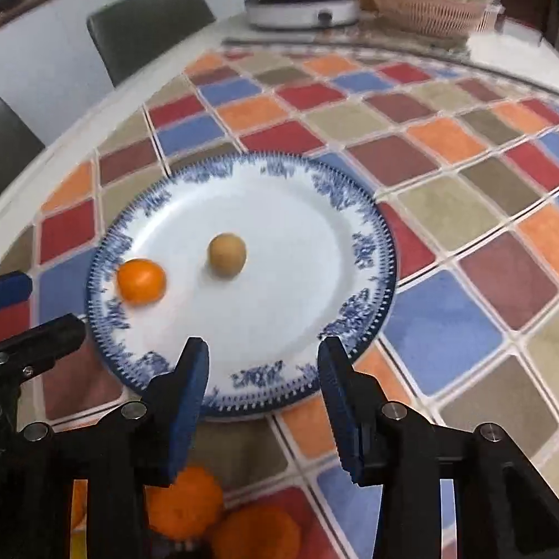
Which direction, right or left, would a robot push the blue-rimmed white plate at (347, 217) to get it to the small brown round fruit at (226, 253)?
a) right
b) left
b)
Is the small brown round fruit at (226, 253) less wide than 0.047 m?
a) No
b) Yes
b)
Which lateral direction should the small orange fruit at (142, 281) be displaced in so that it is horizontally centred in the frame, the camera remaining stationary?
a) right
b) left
a)
